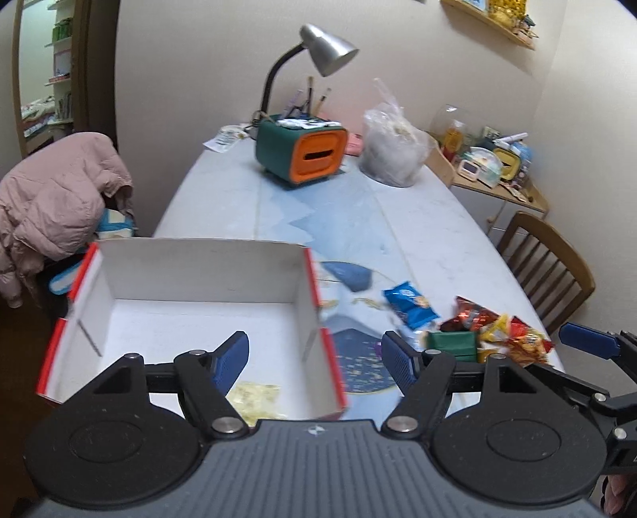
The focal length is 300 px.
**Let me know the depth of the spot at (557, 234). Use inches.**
It's roughly 32.9 in from the lens.

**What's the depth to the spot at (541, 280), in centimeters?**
It's 93.2 cm away.

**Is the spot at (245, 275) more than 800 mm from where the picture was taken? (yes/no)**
No.

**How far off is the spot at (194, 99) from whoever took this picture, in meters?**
The depth is 0.925 m.

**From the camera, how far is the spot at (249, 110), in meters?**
I'd estimate 0.988 m.

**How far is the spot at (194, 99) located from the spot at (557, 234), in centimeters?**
Straight line: 145.3 cm.

